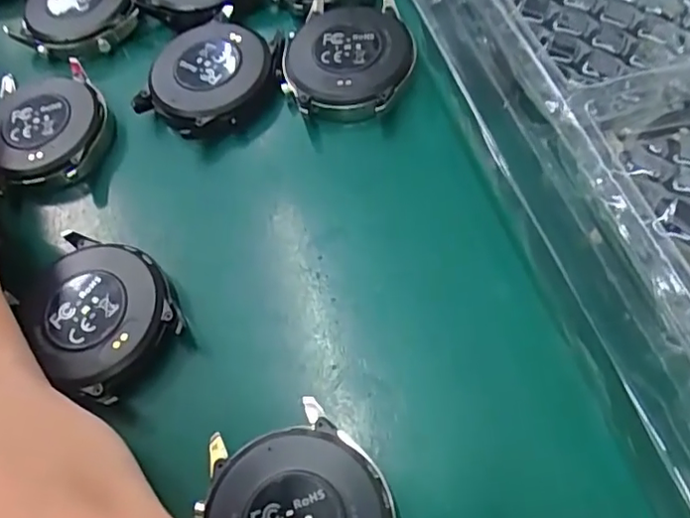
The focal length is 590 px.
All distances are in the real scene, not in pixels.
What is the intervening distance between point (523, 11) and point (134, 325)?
13.3cm

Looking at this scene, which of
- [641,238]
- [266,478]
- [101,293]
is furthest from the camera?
[101,293]

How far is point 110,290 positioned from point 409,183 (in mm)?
104

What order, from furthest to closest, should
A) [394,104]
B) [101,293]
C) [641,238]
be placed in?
[394,104] → [101,293] → [641,238]

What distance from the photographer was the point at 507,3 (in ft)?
0.487

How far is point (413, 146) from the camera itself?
20.2 centimetres

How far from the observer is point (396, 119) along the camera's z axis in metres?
0.199

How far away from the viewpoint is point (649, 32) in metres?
0.150

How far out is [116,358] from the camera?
162mm

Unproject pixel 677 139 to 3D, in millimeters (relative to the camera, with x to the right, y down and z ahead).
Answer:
(75, -27, 133)

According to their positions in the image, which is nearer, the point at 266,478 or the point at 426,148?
the point at 266,478

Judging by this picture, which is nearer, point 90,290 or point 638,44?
point 638,44

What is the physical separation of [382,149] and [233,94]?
0.054 m

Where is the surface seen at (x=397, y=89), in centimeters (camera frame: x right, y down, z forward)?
(1.7, -5.5, 19.1)

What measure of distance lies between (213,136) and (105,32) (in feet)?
0.231

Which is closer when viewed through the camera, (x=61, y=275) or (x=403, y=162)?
(x=61, y=275)

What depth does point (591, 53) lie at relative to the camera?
0.144 meters

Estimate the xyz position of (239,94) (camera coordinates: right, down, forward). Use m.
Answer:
(-0.035, -0.055, 0.198)

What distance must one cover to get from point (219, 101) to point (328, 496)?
0.131 metres

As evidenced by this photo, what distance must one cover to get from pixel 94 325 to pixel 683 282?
0.146 m

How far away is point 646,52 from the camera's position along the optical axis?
5.78 inches

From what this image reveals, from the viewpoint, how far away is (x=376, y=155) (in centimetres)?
20.6

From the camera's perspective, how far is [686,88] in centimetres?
14.3
